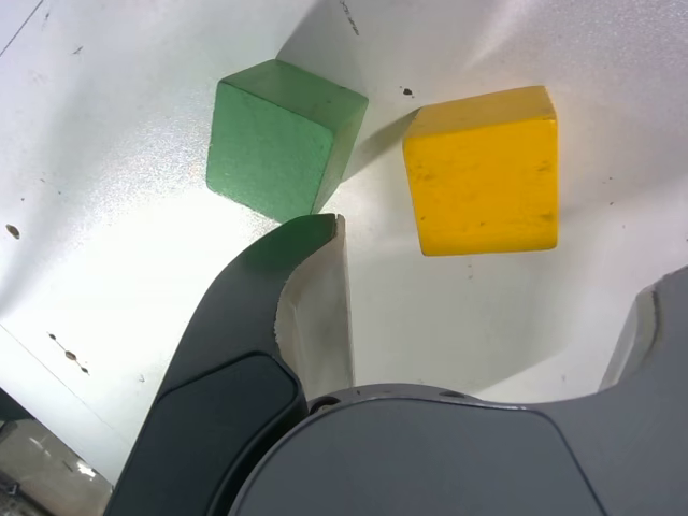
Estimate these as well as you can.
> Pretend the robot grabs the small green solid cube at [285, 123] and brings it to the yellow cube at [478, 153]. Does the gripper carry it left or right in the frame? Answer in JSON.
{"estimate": "right"}
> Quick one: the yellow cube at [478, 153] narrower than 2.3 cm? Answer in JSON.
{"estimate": false}
